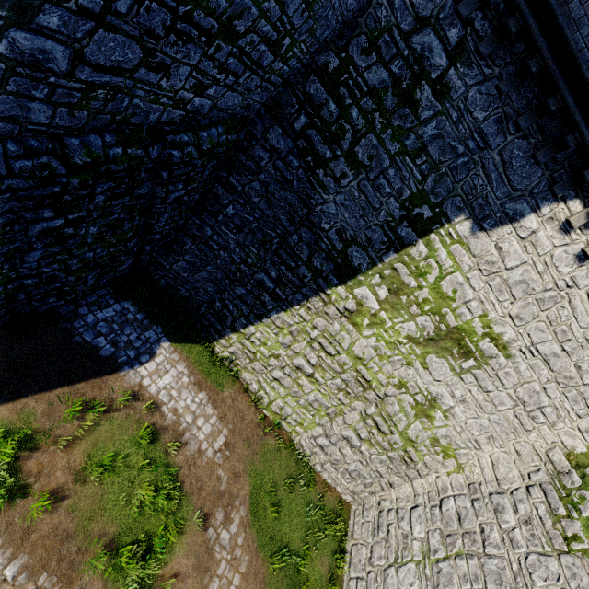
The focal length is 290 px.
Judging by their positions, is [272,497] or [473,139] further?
[272,497]

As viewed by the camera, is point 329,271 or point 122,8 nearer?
point 122,8

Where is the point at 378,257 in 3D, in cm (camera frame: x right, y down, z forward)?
(281, -124, 984)

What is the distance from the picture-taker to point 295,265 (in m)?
10.4

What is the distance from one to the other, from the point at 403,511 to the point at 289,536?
5024mm

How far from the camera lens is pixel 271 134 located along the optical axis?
8.92 metres

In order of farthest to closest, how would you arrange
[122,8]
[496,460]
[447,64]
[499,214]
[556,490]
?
[496,460] → [556,490] → [499,214] → [447,64] → [122,8]

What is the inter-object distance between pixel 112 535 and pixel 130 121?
30.2 feet

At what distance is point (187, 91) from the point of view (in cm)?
592

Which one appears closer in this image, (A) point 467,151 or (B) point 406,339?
(A) point 467,151

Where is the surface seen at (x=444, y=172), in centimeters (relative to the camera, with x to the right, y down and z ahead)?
(427, -348, 841)

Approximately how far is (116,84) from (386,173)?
6966mm

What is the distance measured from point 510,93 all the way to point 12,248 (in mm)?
11635

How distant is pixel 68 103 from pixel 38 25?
1231 millimetres

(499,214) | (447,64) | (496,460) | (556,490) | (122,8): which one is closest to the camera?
(122,8)

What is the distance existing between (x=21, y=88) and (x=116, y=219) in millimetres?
3617

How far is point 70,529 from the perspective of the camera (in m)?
6.51

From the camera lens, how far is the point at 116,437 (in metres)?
7.75

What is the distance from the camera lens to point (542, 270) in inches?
341

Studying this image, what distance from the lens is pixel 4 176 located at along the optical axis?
14.5 feet

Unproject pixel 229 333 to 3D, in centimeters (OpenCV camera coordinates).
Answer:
(-251, 151, 1141)

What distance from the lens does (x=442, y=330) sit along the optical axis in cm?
1021

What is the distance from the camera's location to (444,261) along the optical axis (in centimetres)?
932
